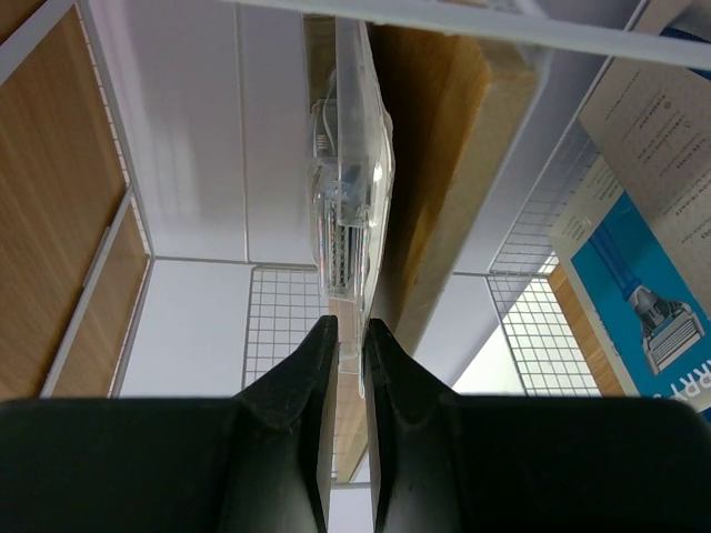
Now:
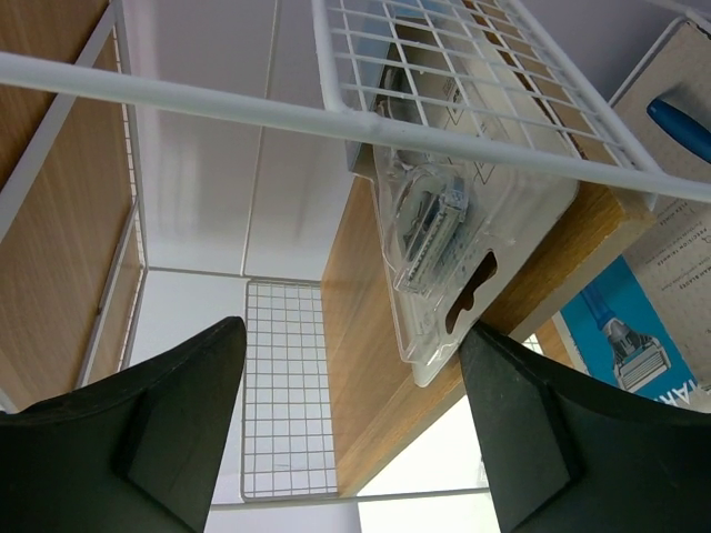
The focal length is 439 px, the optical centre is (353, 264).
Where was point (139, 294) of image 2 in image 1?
[145, 283]
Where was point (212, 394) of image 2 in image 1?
on the gripper
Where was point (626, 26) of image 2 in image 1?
out of view
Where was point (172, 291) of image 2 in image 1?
[178, 279]
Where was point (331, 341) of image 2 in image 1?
hidden
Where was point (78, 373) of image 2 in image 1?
[55, 348]
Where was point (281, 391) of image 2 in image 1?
hidden
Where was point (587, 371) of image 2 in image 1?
[613, 348]
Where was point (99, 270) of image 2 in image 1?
[80, 249]
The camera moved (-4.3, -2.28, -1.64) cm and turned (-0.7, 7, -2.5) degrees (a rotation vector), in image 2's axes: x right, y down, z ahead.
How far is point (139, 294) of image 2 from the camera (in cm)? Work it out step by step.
Match in image 1: (145, 283)
Lens distortion: small
With the camera's turn undone = (145, 283) rotated by (0.7, -7, 2.5) degrees = (74, 268)
Shift in x = 74 - 139 = -65 px
Pixels from centre = 74 - 353 = -279 px
Depth = (focal length × move right - pixels from centre × move ahead) / shift = (439 × (-4.3) - (-279) × (-1.64)) / (-65) = (-1887.7 - 457.56) / (-65) = -2345.26 / (-65) = 36.1 cm
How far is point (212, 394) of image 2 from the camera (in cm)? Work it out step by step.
Match in image 1: it moves with the camera, so can't triangulate
Depth ≈ 11.5 cm
